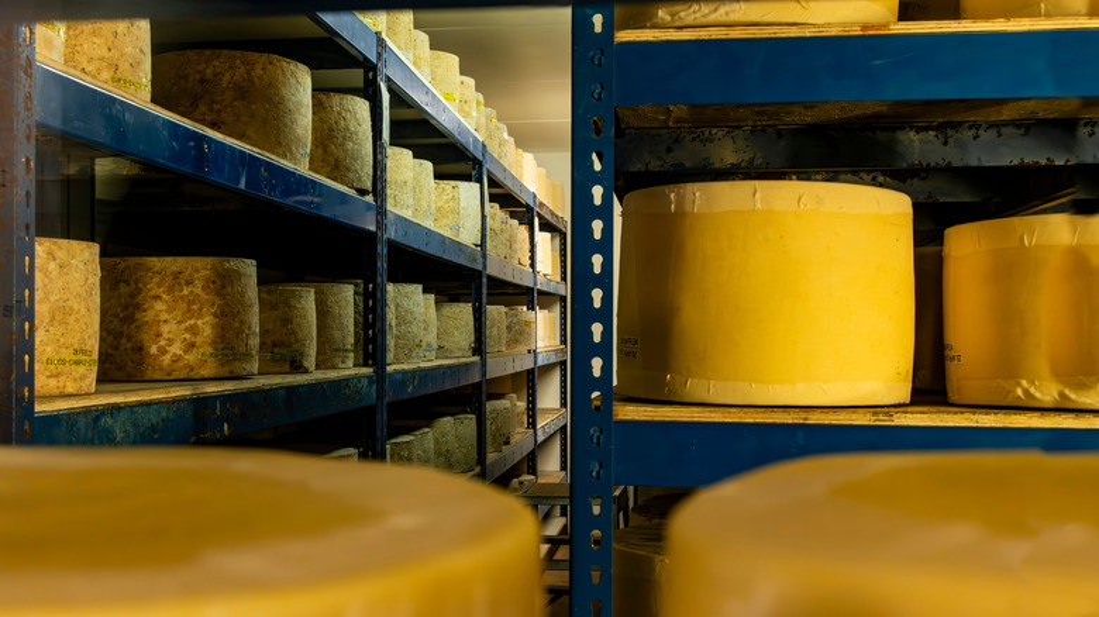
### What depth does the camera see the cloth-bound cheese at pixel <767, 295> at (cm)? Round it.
160

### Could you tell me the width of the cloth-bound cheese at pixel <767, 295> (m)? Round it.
0.37

